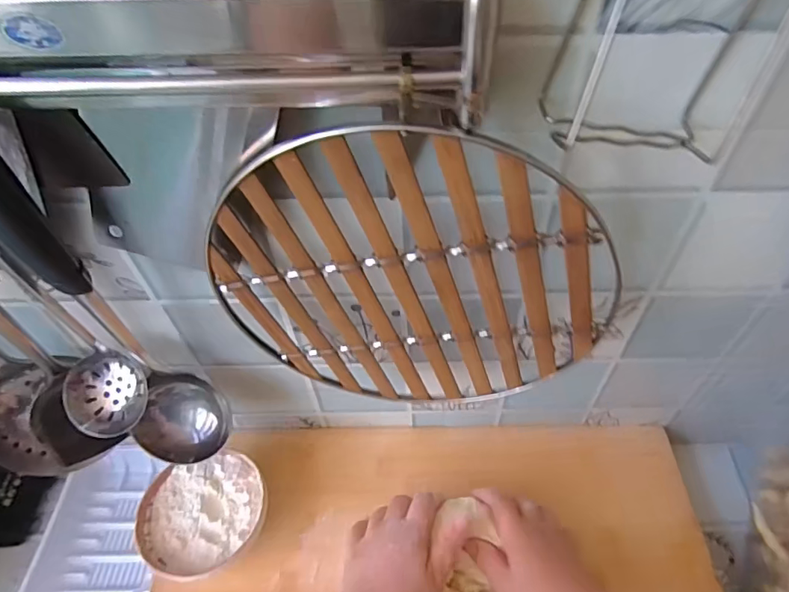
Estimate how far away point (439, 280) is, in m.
0.342
